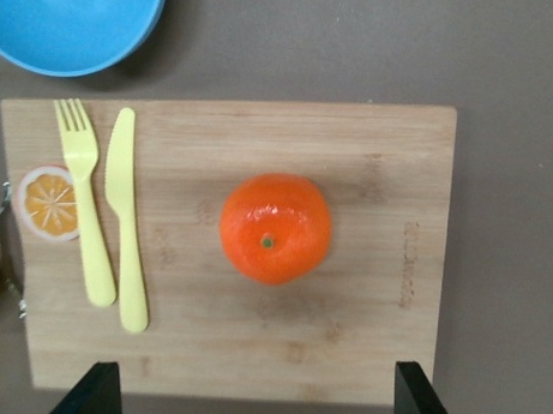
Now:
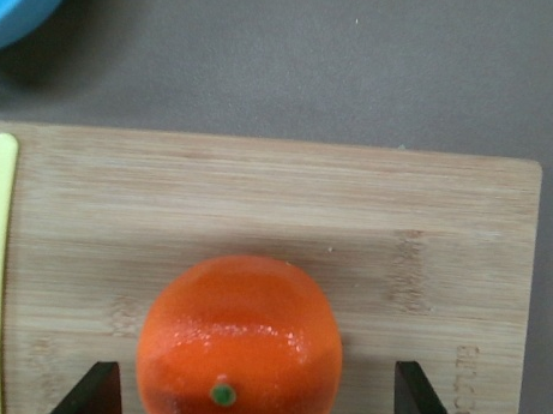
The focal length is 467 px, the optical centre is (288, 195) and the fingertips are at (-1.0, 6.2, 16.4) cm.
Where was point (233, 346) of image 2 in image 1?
[270, 218]
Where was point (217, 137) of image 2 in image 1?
[253, 102]
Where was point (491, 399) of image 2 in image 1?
[427, 253]
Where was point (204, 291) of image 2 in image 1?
[253, 191]
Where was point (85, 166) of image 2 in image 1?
[175, 124]
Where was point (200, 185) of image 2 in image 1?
[245, 132]
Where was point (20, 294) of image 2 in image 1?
[144, 202]
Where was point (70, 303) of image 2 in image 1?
[173, 206]
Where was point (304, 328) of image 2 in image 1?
[307, 209]
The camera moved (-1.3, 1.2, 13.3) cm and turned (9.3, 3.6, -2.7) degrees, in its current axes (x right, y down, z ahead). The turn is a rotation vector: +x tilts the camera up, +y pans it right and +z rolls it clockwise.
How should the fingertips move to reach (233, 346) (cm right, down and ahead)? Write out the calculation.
Match in image 1: (270, 218)
Lens distortion: small
With the camera's turn undone = (270, 218) rotated by (-9.3, -3.6, 2.7) degrees = (237, 294)
Shift in y = 294 - 346 = -52 px
Pixels from centre = 294 - 195 = 99 px
Depth = (focal length × move down - pixels from centre × move ahead) / shift = (467 × 1.2 - 99 × 13.3) / (-52) = (560.4 - 1316.7) / (-52) = -756.3 / (-52) = 14.5 cm
Right of the camera = (x - centre x) × depth / focal length = (233 - 288) × 14.5 / 467 = -1.7 cm
Down from the camera = (y - centre y) × depth / focal length = (346 - 195) × 14.5 / 467 = 4.7 cm
Offset = (right, down, depth) - fingertips = (-1.7, 4.7, 14.5) - (-1.0, 6.2, 16.4) = (-0.7, -1.5, -1.9) cm
Would closing now pinch that exact spot? maybe
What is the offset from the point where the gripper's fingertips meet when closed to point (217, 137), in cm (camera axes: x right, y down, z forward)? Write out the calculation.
Match in image 1: (253, 102)
Lens distortion: small
With the camera's turn undone = (253, 102) rotated by (-9.3, -3.6, 2.7) degrees = (227, 176)
Shift in y = 176 - 137 = 39 px
Pixels from centre = 176 - 195 = -19 px
Depth = (focal length × move down - pixels from centre × move ahead) / shift = (467 × 1.2 - (-19) × 13.3) / 39 = (560.4 - (-252.7)) / 39 = 813.1 / 39 = 20.8 cm
Right of the camera = (x - centre x) × depth / focal length = (217 - 288) × 20.8 / 467 = -3.2 cm
Down from the camera = (y - centre y) × depth / focal length = (137 - 195) × 20.8 / 467 = -2.6 cm
Offset = (right, down, depth) - fingertips = (-3.2, -2.6, 20.8) - (-1.0, 6.2, 16.4) = (-2.2, -8.8, 4.4) cm
Would closing now pinch that exact spot? no
